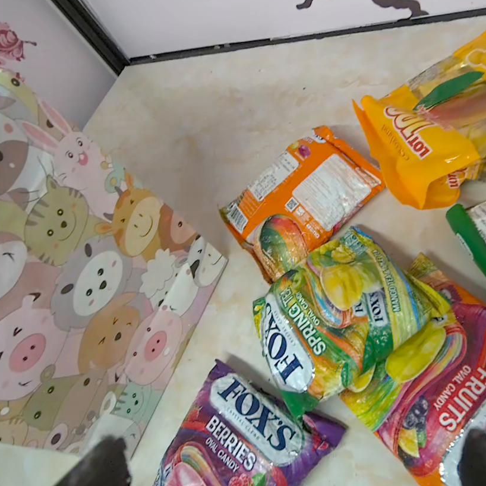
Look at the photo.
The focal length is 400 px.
If your gaze crosses the photo side to side and lands on the orange chip packet seen at [321, 180] later than the purple snack packet seen at [242, 455], which edge is it heading toward, left or right? Format: JSON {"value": "right"}
Imagine showing someone this image flipped left-to-right; which object would they see farther right, the orange chip packet seen at [321, 180] or the purple snack packet seen at [242, 455]? Format: JSON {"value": "the purple snack packet"}
Which is safer from a crop that removes the top part of the photo, the purple snack packet seen at [242, 455] or the orange chip packet seen at [321, 180]? Format: JSON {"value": "the purple snack packet"}
